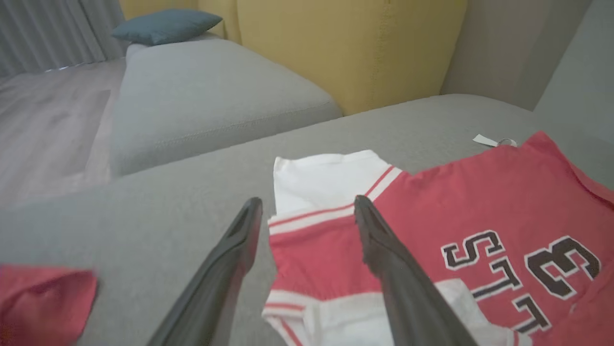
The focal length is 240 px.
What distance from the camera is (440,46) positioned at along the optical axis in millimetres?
593

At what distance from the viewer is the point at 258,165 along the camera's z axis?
12.25 inches

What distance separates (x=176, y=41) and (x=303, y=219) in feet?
4.93

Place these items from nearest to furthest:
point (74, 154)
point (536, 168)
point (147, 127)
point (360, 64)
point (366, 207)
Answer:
point (366, 207)
point (536, 168)
point (147, 127)
point (360, 64)
point (74, 154)

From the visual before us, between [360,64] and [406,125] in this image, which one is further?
[360,64]

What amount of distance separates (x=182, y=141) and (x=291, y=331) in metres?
0.44

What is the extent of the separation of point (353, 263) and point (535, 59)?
736 mm

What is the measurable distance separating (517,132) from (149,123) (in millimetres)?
690

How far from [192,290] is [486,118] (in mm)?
532

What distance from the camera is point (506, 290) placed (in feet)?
0.58

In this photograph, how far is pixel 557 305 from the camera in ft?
0.56

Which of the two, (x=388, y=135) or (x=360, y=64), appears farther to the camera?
(x=360, y=64)

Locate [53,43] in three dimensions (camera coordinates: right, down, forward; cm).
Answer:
(-273.6, -150.0, 232.1)

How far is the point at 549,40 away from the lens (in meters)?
0.53

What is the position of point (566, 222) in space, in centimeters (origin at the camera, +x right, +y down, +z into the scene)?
(26.0, 3.9, 22.3)

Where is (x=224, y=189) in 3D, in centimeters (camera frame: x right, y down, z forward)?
(-9.7, 0.7, 27.4)

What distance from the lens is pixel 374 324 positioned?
0.15m

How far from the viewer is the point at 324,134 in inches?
15.05

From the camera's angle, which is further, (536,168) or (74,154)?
(74,154)

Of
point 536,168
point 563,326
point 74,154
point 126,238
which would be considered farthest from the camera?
point 74,154

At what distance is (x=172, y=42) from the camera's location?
1239mm

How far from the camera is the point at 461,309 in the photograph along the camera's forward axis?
151 millimetres

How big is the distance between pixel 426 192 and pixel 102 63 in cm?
357.5
